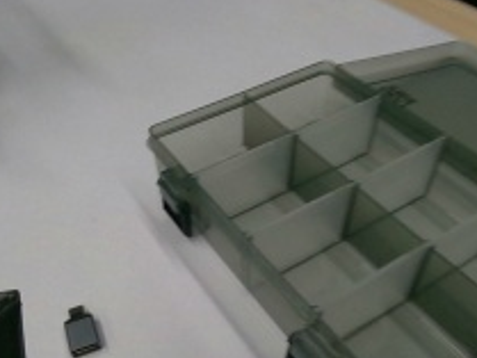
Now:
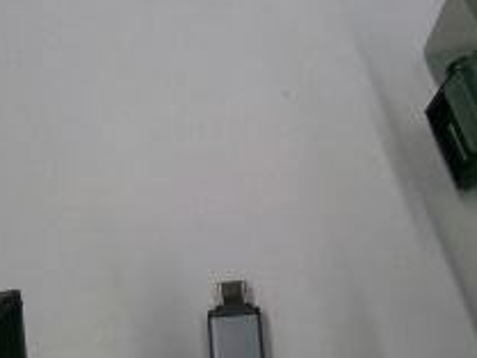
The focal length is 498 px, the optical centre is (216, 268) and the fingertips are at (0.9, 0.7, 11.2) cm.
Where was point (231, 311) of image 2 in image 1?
[76, 318]
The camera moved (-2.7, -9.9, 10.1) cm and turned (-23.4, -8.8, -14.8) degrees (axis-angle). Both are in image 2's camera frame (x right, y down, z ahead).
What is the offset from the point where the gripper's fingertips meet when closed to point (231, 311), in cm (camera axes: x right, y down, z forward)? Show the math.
In image 1: (76, 318)
Lens distortion: small
Without the rotation = (76, 318) rotated by (23.4, 8.8, 14.8) degrees = (169, 84)
Parallax in y = 84 - 311 = -227 px
Pixels from centre = 84 - 268 = -184 px
Depth = (focal length * move down - pixels from centre * move ahead) / parallax = (498 * (-9.9) - (-184) * 10.1) / (-227) = (-4930.2 - (-1858.4)) / (-227) = -3071.8 / (-227) = 13.5 cm
Right of the camera = (x - centre x) * depth / focal length = (231 - 216) * 13.5 / 498 = 0.4 cm
Down from the camera = (y - centre y) * depth / focal length = (311 - 268) * 13.5 / 498 = 1.2 cm
Offset = (right, down, depth) - fingertips = (0.4, 1.2, 13.5) - (0.9, 0.7, 11.2) = (-0.5, 0.5, 2.3) cm
Between the fingers? no
